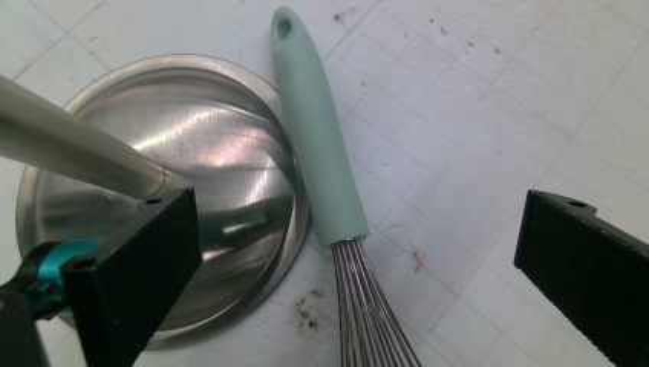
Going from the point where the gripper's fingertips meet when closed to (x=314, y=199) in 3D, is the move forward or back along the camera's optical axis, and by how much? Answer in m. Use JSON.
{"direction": "forward", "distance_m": 0.037}

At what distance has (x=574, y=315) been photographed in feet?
0.230

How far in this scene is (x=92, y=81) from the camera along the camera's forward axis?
18.2 cm

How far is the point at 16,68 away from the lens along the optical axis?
0.185m

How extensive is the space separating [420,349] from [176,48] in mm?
199

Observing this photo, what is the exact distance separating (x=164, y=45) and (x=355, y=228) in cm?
14.8

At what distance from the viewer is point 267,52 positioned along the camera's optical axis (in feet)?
0.601

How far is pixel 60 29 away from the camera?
0.624 ft

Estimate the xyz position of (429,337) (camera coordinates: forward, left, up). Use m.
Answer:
(0.147, -0.047, -0.068)

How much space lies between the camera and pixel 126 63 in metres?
0.184

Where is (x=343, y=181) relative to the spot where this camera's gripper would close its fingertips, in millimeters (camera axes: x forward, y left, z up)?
(37, 1, 9)

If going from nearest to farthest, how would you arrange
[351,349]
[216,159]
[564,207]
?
[564,207] → [351,349] → [216,159]

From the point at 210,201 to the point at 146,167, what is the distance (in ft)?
0.112

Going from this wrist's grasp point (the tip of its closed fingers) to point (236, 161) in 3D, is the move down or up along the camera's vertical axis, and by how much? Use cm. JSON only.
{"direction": "up", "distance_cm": 1.9}

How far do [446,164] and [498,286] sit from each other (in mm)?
61

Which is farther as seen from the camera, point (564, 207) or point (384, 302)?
point (384, 302)

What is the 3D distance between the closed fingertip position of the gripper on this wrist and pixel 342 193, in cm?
3.5

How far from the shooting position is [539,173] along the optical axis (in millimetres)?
162

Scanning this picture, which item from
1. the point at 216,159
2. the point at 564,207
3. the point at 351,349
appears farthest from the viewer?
the point at 216,159

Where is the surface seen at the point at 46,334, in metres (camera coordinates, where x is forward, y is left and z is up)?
(0.153, 0.129, -0.070)

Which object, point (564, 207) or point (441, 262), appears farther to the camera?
point (441, 262)

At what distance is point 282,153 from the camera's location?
0.548ft

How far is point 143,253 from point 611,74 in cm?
22.7

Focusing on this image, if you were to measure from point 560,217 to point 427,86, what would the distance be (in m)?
0.118

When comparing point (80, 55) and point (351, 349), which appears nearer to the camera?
point (351, 349)

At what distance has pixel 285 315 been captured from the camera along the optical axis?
151mm

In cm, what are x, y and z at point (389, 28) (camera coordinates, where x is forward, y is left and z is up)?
(18.4, -3.6, 8.6)
